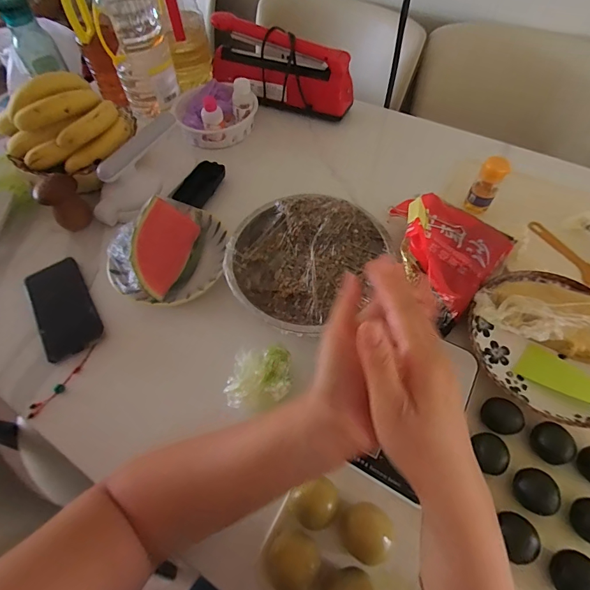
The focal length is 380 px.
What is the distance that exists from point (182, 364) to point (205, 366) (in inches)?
1.30

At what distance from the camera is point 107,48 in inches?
24.28

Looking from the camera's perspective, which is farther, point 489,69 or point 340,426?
point 489,69

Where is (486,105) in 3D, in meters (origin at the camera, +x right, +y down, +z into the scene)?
(0.422, -0.419, 0.820)

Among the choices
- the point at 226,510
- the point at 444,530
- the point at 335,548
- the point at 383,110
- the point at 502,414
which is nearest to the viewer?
the point at 444,530

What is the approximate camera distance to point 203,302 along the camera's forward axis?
0.523 meters

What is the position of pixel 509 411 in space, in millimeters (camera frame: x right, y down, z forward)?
(229, 124, 419)

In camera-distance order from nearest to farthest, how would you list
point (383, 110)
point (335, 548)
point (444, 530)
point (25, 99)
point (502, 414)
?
point (444, 530), point (335, 548), point (502, 414), point (25, 99), point (383, 110)

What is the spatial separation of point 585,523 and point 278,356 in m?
0.327

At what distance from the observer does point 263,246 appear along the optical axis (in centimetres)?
50.8

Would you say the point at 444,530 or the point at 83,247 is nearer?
the point at 444,530

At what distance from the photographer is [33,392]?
47.8 cm

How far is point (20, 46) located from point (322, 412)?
73.3 cm

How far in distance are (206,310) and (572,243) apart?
1.765 ft

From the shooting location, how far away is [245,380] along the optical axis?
0.424 meters

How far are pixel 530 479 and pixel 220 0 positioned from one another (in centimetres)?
111.6

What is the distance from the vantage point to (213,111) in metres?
0.619

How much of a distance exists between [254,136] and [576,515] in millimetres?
689

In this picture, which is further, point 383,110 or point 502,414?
point 383,110

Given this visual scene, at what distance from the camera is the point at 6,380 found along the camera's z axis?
1.636 ft

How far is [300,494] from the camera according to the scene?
0.382 meters

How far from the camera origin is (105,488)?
0.341 meters

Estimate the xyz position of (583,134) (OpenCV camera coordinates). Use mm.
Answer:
(583, -327, 763)
